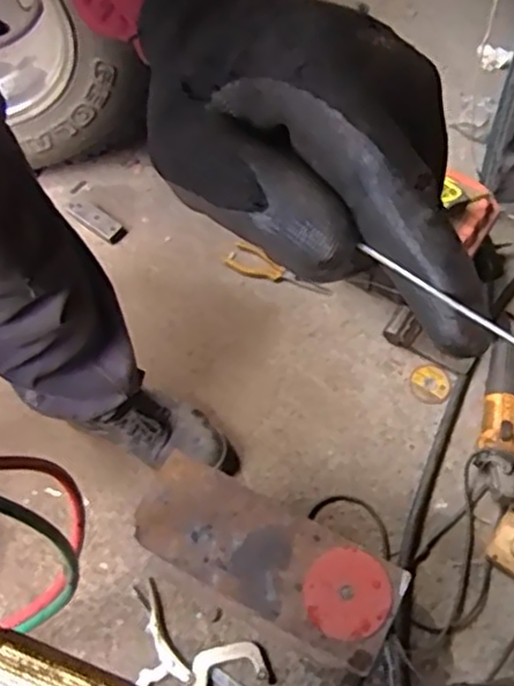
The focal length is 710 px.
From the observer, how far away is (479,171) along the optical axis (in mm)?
1290

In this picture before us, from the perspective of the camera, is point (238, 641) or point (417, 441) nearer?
point (238, 641)

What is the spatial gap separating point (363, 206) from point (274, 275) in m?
1.129

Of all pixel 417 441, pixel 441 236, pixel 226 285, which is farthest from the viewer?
pixel 226 285

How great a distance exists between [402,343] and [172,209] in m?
0.509

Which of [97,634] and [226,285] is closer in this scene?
[97,634]

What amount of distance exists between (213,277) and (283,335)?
0.178 metres

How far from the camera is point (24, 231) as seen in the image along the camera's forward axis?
702 mm

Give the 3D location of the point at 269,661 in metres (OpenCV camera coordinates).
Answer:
(0.019, 0.453, 1.038)

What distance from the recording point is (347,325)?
4.164 ft

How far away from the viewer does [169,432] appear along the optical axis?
1.101m

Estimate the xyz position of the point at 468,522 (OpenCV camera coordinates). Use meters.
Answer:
(0.335, 0.283, 1.124)

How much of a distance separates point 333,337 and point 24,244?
0.669m

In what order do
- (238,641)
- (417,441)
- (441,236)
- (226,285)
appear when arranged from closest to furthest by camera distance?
1. (441,236)
2. (238,641)
3. (417,441)
4. (226,285)

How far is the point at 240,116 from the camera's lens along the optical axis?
0.712ft

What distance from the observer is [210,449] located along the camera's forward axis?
1.104 meters

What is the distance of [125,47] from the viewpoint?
113.7cm

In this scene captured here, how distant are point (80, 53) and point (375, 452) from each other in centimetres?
80.3

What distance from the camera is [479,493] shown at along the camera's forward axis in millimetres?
1133

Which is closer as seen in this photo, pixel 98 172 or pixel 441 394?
pixel 441 394

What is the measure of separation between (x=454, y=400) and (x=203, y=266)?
51.3 cm

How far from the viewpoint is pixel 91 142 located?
1.309 metres

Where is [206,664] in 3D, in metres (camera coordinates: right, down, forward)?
(-0.071, 0.458, 1.043)
